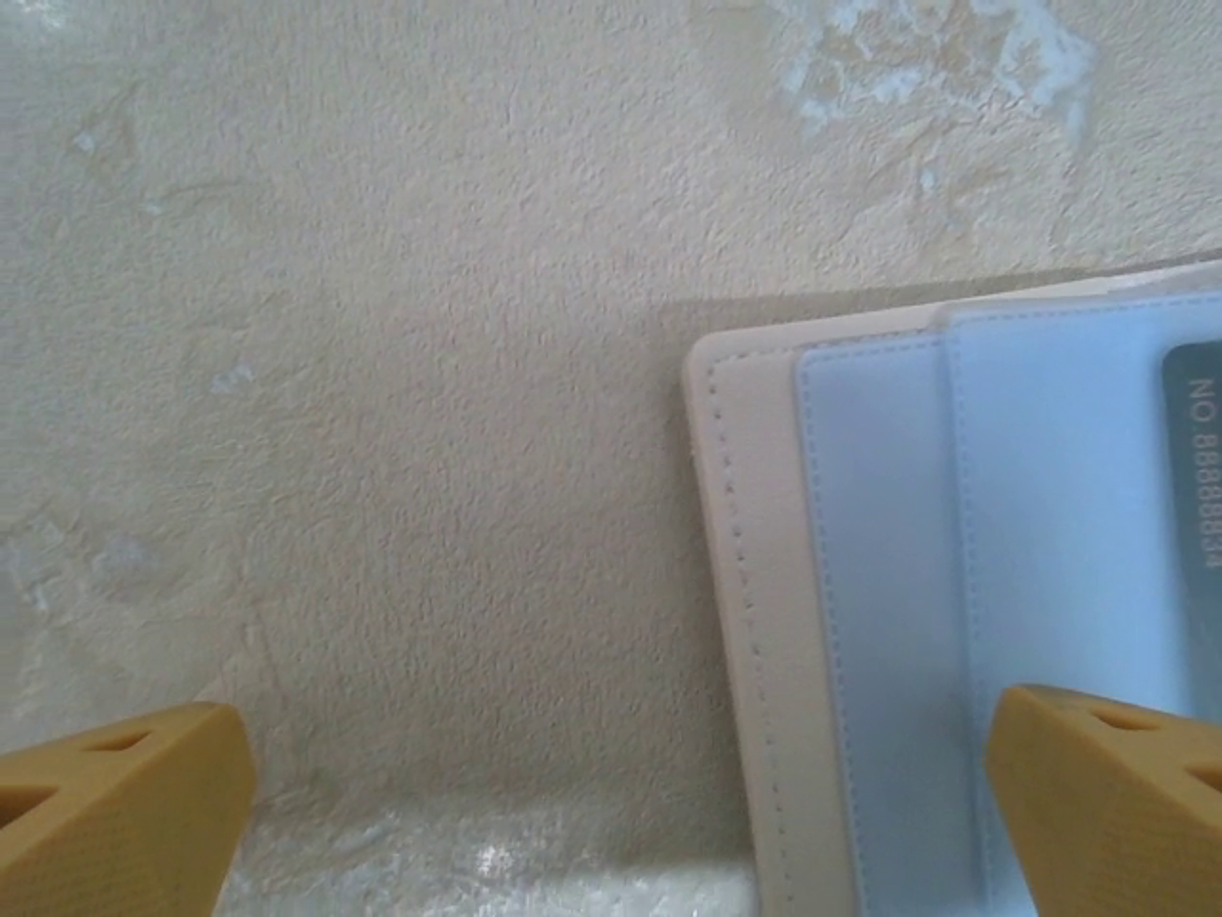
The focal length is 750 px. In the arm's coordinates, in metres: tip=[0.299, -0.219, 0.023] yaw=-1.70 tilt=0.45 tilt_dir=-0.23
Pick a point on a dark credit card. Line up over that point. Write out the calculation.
Dark credit card: at (1194, 363)
Going straight down, the gripper lands at: (606, 705)
Offset right in the image ≈ 0.075 m
Offset up in the image ≈ 0.047 m
Image right, in the arm's axes = (cos(yaw), sin(yaw)) = (cos(-1.70), sin(-1.70)) = (-0.129, -0.992)
Image up, in the arm's axes = (-sin(yaw), cos(yaw)) = (0.992, -0.129)
Move = offset right × image right + offset up × image up = 0.075 × (-0.129, -0.992) + 0.047 × (0.992, -0.129) = (0.037, -0.080) m
New position = tip + move = (0.299, -0.219) + (0.037, -0.080) = (0.336, -0.299) m
Distance to move = √(0.037² + (-0.080)²) = 0.088 m
Lined up before moving (within 0.02 m)? 0.088 ≥ 0.02, so no
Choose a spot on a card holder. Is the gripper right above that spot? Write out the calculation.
Card holder: at (990, 488)
Going straight down, the gripper lands at: (606, 705)
Offset right in the image ≈ 0.049 m
Offset up in the image ≈ 0.031 m
Image right, in the arm's axes = (cos(yaw), sin(yaw)) = (cos(-1.70), sin(-1.70)) = (-0.129, -0.992)
Image up, in the arm's axes = (-sin(yaw), cos(yaw)) = (0.992, -0.129)
Move = offset right × image right + offset up × image up = 0.049 × (-0.129, -0.992) + 0.031 × (0.992, -0.129) = (0.024, -0.053) m
New position = tip + move = (0.299, -0.219) + (0.024, -0.053) = (0.323, -0.272) m
Distance to move = √(0.024² + (-0.053)²) = 0.058 m
Lined up (within 0.02 m)? 0.058 ≥ 0.02, so no
